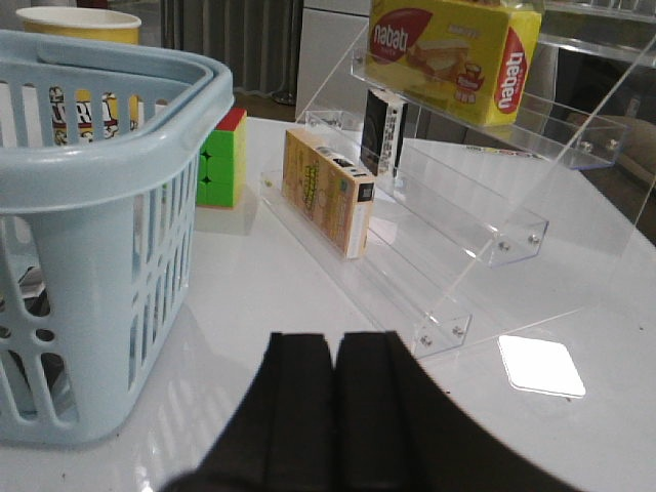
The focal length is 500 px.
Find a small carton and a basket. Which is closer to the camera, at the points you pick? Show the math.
Small carton: at (326, 189), depth ≈ 49.9 cm
Basket: at (93, 205), depth ≈ 18.6 cm
Comparison: 18.6 < 49.9
Closer: basket
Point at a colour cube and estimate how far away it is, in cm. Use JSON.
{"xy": [223, 158], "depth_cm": 53.9}
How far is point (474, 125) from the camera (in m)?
0.443
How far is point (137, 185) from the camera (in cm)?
19.6
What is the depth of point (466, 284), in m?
0.486
